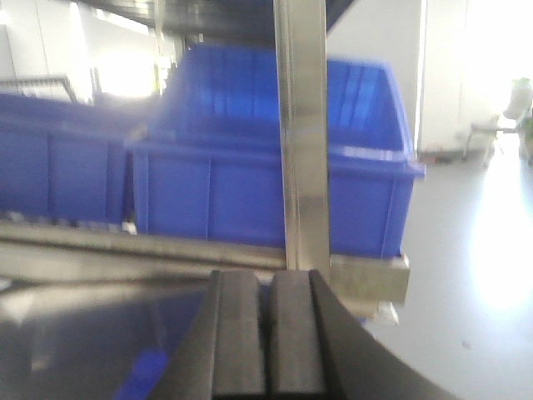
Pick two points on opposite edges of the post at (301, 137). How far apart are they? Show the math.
Actual size ≈ 6.2 cm
Edges: (281, 138), (326, 136)
Size in the image = √((326 − 281)² + (138 − 136)²) = 45 px
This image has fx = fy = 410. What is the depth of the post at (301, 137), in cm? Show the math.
Distance = focal length × actual size ÷ size in the image = 410 × 6.2 ÷ 45 = 56.5 cm
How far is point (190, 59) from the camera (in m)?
0.847
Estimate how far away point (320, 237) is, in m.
0.596
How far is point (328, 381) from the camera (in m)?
0.076
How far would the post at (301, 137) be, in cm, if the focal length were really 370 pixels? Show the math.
Distance = focal length × actual size ÷ size in the image = 370 × 6.2 ÷ 45 = 51.0 cm
